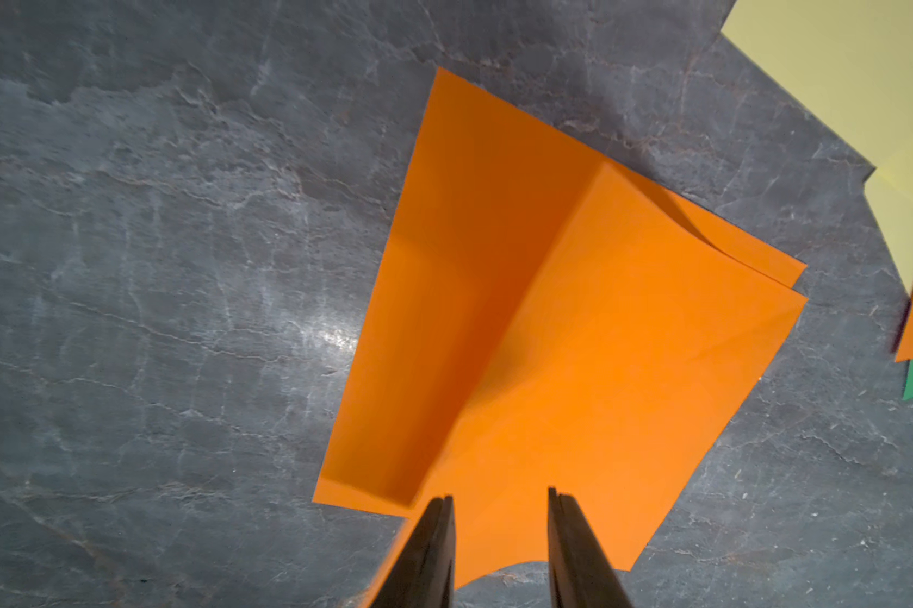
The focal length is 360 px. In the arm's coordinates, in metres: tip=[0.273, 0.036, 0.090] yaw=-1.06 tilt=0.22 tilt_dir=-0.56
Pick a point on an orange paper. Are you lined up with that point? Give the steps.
Orange paper: pixel (579, 320)
Spot straight below the gripper: (463, 369)
Offset right in the picture ≈ 0.055 m
Offset up in the picture ≈ 0.020 m
Picture right, in the arm's axes = (cos(yaw), sin(yaw)) = (cos(-1.06), sin(-1.06)) = (0.489, -0.872)
Picture up, in the arm's axes = (-sin(yaw), cos(yaw)) = (0.872, 0.489)
Move = offset right * picture right + offset up * picture up = 0.055 * (0.489, -0.872) + 0.020 * (0.872, 0.489) = (0.044, -0.038) m
Target = tip + move = (0.273, 0.036) + (0.044, -0.038) = (0.317, -0.002) m
Length of the move = sqrt(0.044^2 + (-0.038)^2) = 0.058 m
Lined up (within 0.02 m)? 0.058 >= 0.02, so no
